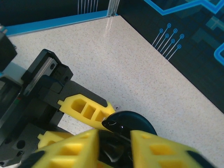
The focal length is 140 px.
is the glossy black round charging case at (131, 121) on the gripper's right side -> yes
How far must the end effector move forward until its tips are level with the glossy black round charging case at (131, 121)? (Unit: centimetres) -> 0.8 centimetres
